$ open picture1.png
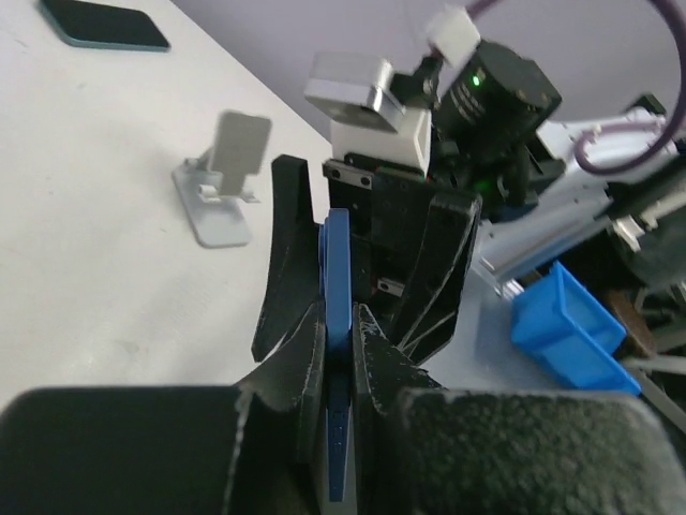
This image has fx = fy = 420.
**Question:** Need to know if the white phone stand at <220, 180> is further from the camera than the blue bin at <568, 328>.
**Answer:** No

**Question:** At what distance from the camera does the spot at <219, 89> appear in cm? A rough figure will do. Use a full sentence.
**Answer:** The camera sees the spot at <219, 89> at a depth of 62 cm.

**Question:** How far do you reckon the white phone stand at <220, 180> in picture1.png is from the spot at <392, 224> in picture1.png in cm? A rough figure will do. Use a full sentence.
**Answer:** distance from the white phone stand at <220, 180> in picture1.png to the spot at <392, 224> in picture1.png is roughly 27 cm

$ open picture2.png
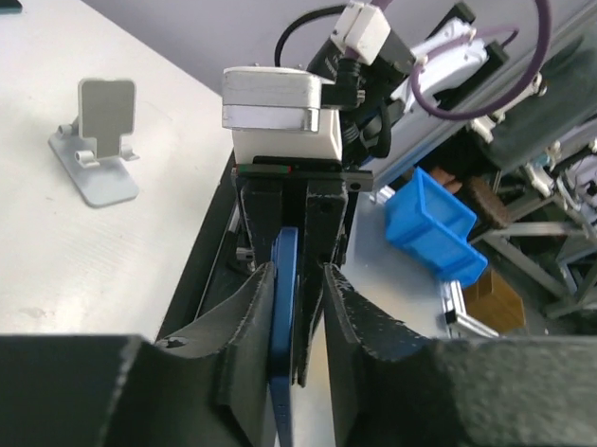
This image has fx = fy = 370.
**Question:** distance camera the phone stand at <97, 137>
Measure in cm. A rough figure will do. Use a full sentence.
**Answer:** In this image, the depth of the phone stand at <97, 137> is roughly 42 cm.

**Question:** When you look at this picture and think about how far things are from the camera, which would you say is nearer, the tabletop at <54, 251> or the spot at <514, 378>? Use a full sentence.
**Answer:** From the camera's viewpoint, the closer of the tabletop at <54, 251> and the spot at <514, 378> is the spot at <514, 378>.

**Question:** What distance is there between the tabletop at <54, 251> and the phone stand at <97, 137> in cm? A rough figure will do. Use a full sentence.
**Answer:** The direct distance between the tabletop at <54, 251> and the phone stand at <97, 137> works out to 13 cm.

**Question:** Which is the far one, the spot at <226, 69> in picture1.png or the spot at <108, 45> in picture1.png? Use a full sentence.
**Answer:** When the spot at <226, 69> in picture1.png and the spot at <108, 45> in picture1.png are compared by camera distance, the farther is the spot at <226, 69> in picture1.png.

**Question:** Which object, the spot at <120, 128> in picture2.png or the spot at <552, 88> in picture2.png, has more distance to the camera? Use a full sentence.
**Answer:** Checking the spot at <120, 128> in picture2.png against the spot at <552, 88> in picture2.png, the farther from the camera turns out to be the spot at <552, 88> in picture2.png.

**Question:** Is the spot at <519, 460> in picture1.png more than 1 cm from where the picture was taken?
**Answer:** Yes

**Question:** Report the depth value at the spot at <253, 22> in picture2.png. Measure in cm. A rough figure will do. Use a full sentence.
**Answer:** The range from the camera to the spot at <253, 22> in picture2.png is 66 cm.

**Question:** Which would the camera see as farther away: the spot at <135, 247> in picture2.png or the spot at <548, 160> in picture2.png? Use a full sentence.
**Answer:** Of the pair the spot at <135, 247> in picture2.png and the spot at <548, 160> in picture2.png, the one farther out is the spot at <548, 160> in picture2.png.

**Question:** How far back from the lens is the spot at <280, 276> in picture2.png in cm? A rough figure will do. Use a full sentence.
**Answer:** The distance from the camera to the spot at <280, 276> in picture2.png comes out to 15 cm.

